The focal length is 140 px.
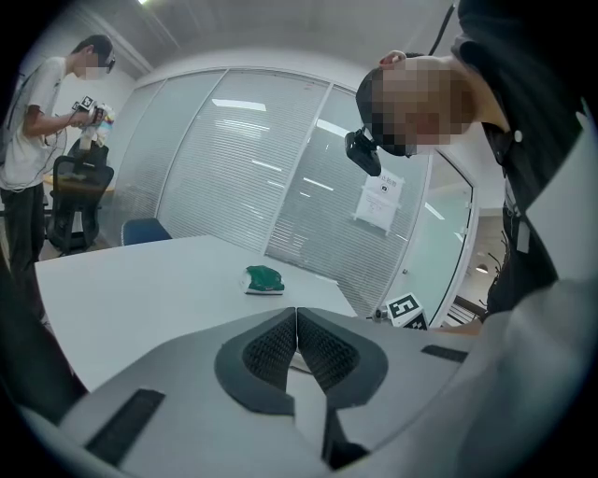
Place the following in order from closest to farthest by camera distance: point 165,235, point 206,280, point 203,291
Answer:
1. point 203,291
2. point 206,280
3. point 165,235

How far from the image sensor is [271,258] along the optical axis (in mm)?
1007

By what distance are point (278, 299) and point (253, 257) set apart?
432mm

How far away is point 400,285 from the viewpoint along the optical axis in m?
1.181

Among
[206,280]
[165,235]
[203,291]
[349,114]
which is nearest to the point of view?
[203,291]

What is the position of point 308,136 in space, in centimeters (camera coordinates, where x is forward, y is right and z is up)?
(90.1, 8.7, 76.4)

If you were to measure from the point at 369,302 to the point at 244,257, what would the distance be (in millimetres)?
1066

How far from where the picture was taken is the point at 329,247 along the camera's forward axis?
39.70 inches

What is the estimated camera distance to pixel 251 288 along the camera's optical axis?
466 mm

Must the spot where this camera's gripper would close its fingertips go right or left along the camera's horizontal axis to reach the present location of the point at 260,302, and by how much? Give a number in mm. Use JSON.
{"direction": "left", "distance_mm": 134}

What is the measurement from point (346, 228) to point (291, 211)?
0.416 metres

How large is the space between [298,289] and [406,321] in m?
0.520

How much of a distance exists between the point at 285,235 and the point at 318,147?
2.291 ft

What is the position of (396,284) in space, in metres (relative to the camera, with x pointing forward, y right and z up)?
(1.039, 0.859, -0.382)

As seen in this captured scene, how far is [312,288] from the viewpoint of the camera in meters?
0.742

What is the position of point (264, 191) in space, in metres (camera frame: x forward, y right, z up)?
(0.954, -0.227, 0.342)

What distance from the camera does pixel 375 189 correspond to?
0.948m

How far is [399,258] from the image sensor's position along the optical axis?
1030 millimetres

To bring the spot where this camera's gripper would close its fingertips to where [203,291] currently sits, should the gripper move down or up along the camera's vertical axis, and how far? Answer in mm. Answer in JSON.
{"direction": "down", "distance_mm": 108}

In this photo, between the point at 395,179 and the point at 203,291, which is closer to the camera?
the point at 203,291

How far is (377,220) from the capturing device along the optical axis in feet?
3.211

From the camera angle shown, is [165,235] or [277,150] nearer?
[165,235]

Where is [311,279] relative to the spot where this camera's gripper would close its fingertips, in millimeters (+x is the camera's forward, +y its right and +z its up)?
(759, 85, -197)

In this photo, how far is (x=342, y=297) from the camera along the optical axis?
75.1cm

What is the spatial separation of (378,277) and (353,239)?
1.336 ft

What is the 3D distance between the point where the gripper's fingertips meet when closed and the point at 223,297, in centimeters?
39.9

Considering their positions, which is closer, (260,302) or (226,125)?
(260,302)
